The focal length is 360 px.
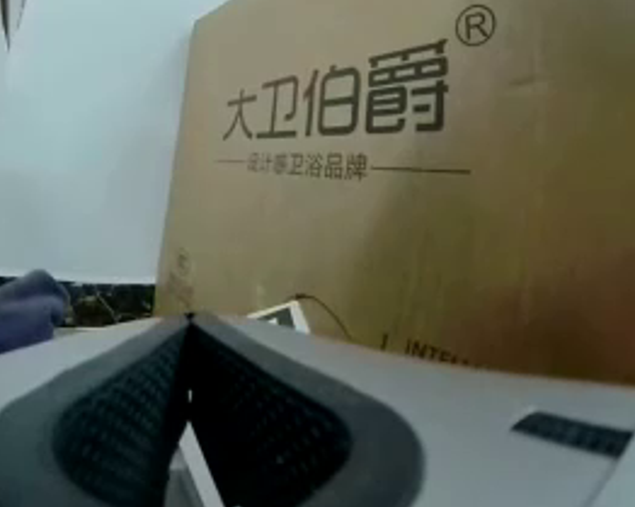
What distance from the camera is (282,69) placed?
420mm

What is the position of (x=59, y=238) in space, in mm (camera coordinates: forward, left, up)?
(561, 454, 0)

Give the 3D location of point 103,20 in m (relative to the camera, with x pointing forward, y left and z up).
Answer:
(0.491, 0.374, 0.416)

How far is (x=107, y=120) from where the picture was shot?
1.826 feet

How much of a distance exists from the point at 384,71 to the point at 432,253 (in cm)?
16.3

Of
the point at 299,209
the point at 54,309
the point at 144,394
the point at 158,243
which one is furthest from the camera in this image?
the point at 158,243

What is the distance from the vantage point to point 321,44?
370mm

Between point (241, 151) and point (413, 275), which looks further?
point (241, 151)

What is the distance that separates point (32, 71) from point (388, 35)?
0.573 metres

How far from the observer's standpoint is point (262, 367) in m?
0.091

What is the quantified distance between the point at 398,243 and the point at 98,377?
0.922 ft

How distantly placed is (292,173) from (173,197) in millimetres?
339

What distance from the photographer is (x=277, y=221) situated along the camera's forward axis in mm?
441

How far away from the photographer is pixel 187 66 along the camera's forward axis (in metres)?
0.626

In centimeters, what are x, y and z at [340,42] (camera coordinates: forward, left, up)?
(35.1, -3.6, 21.4)

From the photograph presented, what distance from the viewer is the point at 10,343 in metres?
0.135

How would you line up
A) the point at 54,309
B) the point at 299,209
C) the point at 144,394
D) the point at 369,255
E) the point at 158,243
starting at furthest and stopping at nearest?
the point at 158,243 → the point at 299,209 → the point at 369,255 → the point at 54,309 → the point at 144,394

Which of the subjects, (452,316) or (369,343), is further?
(369,343)

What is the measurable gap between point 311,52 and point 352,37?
62 mm

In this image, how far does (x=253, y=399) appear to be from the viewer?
0.095 m

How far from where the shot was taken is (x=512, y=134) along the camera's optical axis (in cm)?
25.4

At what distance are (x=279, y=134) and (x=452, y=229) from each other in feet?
0.764

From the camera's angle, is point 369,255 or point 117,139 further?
point 117,139
